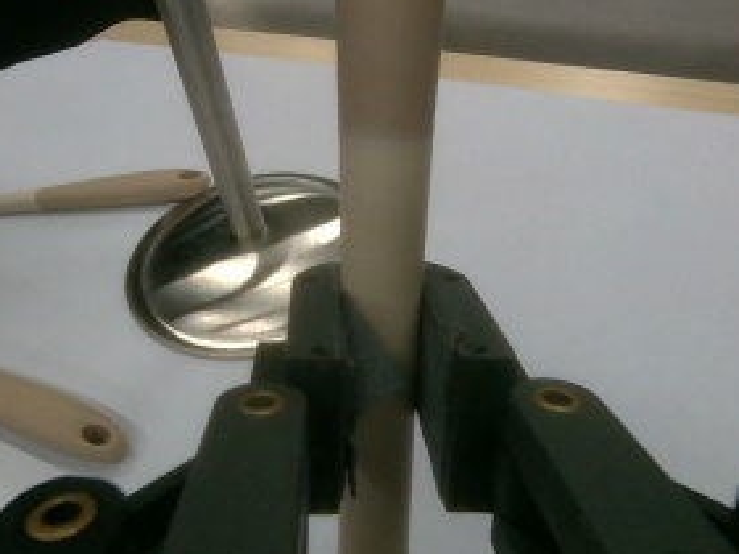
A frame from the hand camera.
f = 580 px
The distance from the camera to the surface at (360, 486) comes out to 3.3 inches.
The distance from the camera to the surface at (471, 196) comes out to 13.5 inches.
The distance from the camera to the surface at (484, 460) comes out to 3.1 inches.
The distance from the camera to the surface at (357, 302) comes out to 3.1 inches.
